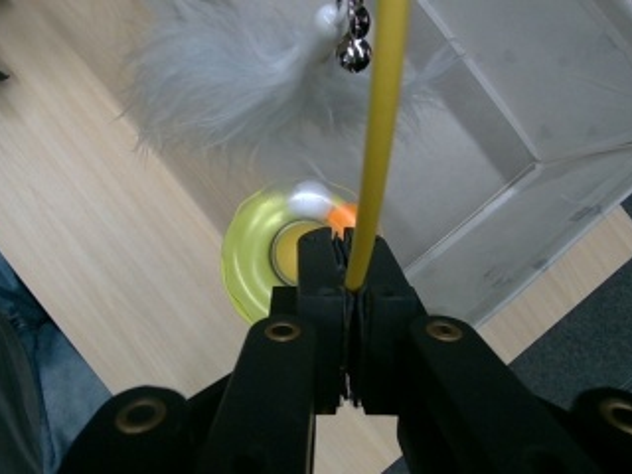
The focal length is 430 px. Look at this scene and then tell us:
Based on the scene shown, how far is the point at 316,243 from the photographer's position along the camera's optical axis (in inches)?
4.77

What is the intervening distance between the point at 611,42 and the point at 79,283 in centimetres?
55.0

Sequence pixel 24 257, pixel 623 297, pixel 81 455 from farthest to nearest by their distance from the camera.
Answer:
pixel 623 297, pixel 24 257, pixel 81 455

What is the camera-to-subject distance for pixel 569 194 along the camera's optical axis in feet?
1.274

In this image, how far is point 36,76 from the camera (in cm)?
46.0

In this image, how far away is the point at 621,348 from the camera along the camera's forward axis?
47.27 inches

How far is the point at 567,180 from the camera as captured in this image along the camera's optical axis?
421 millimetres

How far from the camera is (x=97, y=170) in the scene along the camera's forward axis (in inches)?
18.14

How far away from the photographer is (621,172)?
35.1 cm

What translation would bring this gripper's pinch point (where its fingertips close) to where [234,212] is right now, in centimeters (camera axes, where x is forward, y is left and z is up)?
(36.4, 9.6, 3.4)

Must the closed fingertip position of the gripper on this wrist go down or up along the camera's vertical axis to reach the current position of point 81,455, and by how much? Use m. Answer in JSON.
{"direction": "down", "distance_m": 0.020}

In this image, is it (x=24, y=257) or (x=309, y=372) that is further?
(x=24, y=257)

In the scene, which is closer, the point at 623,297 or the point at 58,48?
the point at 58,48

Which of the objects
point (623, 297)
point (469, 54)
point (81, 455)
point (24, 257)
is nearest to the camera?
point (81, 455)

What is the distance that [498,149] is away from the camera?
0.511 metres

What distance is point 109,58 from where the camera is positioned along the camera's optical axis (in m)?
0.468

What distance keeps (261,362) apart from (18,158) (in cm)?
50.8

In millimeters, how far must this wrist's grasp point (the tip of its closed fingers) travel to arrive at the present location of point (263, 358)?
49

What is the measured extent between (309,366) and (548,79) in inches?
18.77

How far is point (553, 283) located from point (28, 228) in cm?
59.8

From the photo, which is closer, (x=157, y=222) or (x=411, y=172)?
(x=157, y=222)

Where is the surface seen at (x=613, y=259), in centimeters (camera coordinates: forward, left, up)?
(52.7, -35.7, -2.7)

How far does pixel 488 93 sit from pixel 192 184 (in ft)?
1.180

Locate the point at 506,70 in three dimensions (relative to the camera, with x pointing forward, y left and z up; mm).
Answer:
(478, -209, 184)

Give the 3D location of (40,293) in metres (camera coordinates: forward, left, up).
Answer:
(0.448, 0.296, -0.061)

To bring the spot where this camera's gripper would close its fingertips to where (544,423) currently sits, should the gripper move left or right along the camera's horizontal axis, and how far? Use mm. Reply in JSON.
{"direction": "right", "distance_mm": 24}

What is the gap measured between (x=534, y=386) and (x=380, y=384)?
127.7 cm
